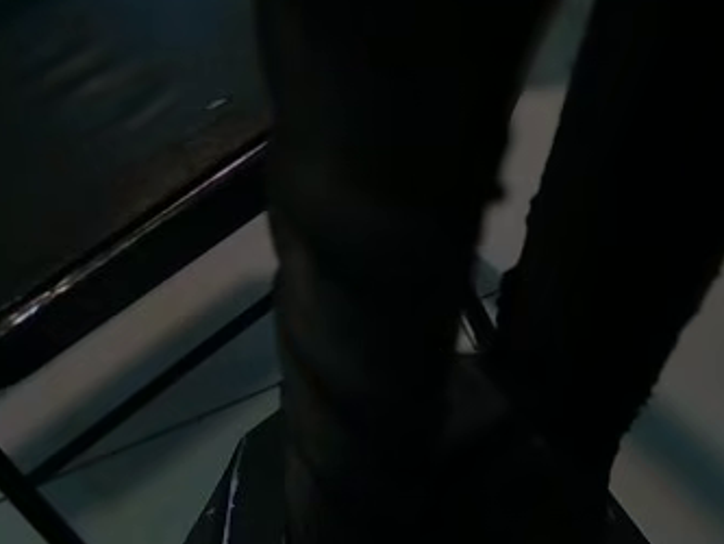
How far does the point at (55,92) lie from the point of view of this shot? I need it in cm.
approx. 54.5 cm
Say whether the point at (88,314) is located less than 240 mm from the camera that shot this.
no
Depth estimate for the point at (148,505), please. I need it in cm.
approx. 77.6 cm
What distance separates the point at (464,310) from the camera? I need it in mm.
approx. 60 mm
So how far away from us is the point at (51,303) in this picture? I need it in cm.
approx. 45.8 cm
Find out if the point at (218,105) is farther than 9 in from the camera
yes
